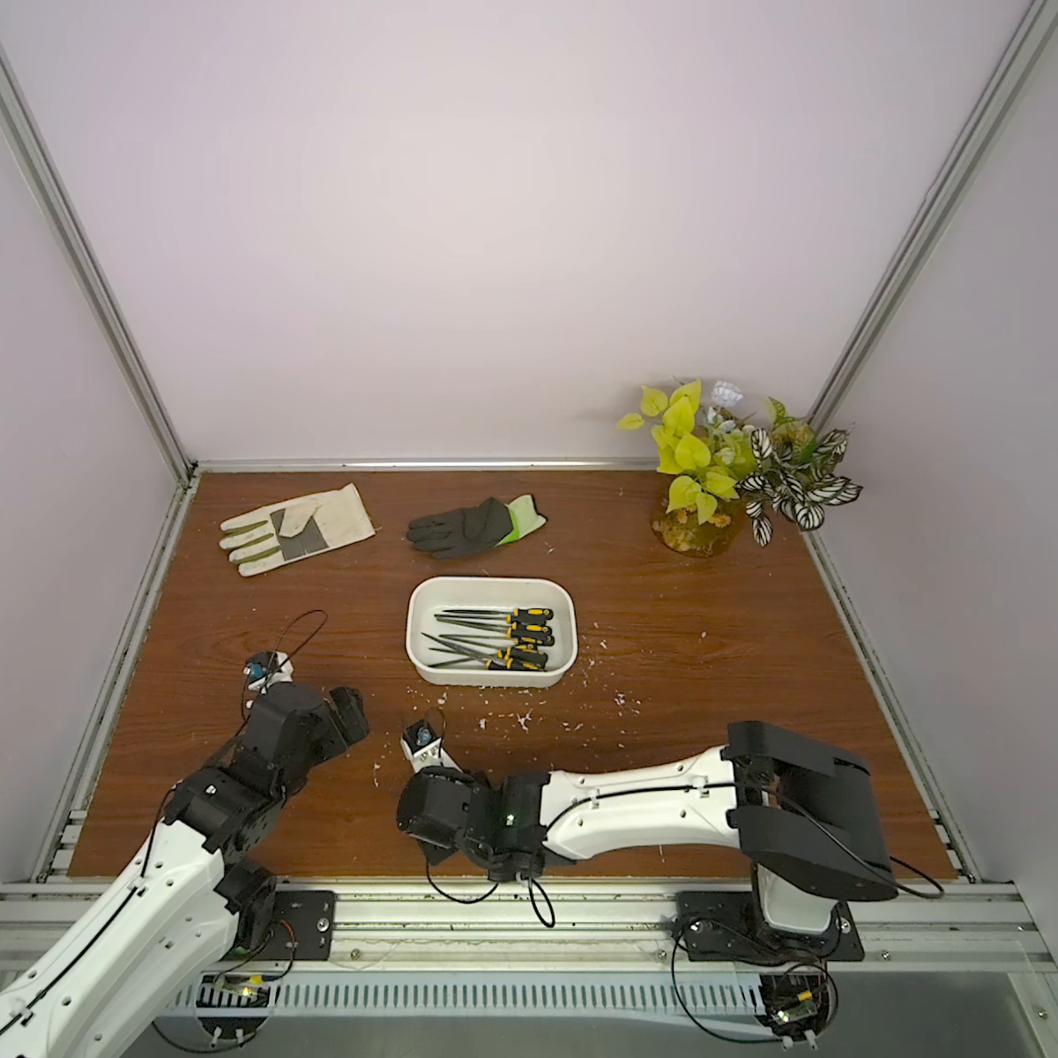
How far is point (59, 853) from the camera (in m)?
0.84
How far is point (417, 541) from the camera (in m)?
1.11
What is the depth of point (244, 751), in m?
0.63
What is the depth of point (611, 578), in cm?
108.0
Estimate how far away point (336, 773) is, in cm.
86.8
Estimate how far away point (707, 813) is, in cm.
46.5
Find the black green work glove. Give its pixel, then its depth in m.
(475, 529), 1.127 m
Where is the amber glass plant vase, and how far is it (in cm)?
(680, 530), 109.7 cm
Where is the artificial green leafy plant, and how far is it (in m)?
(703, 467), 0.941 m
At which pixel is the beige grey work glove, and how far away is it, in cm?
(259, 540), 112.5 cm
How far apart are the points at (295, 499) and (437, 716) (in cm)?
58.6
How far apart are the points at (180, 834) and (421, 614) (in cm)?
52.0
